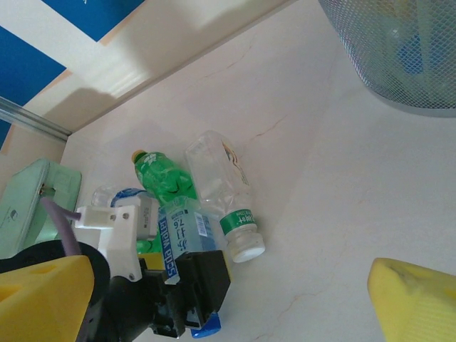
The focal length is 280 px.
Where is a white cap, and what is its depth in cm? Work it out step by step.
Location: (246, 247)
Opposite edges: (231, 254), (262, 238)
Span in the image = sqrt((262 - 231)**2 + (254 - 238)**2) = 35 px
Physical span ~ 3.9 cm
Distance = focal length * physical span / span in the image = 280 * 3.9 / 35 = 31.2 cm
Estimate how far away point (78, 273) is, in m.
0.087
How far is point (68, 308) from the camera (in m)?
0.082
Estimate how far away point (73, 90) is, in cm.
71.6
